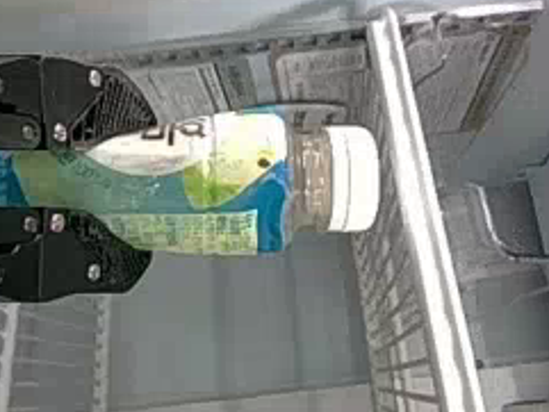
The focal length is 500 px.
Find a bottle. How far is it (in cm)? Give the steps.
Position in the image: (208, 183)
Endpoints: (132, 133), (145, 246)
Span in the image = √((145 - 132)² + (246 - 133)²) = 114 px
Physical span ≈ 3.4 cm
Depth = focal length × physical span / span in the image = 500 × 3.4 / 114 = 14.9 cm
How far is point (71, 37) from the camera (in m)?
0.27
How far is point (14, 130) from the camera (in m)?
0.12
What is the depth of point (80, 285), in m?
0.14
